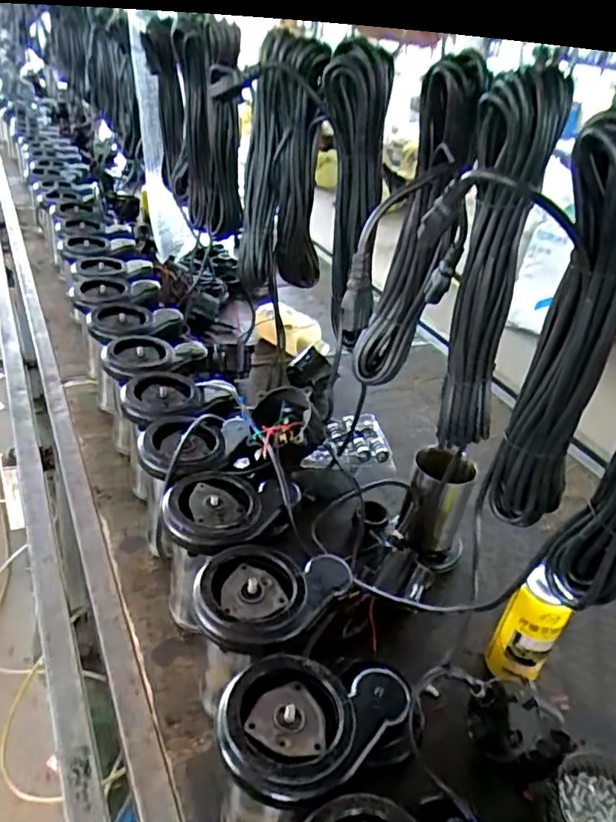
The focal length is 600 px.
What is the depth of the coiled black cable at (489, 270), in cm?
54.0
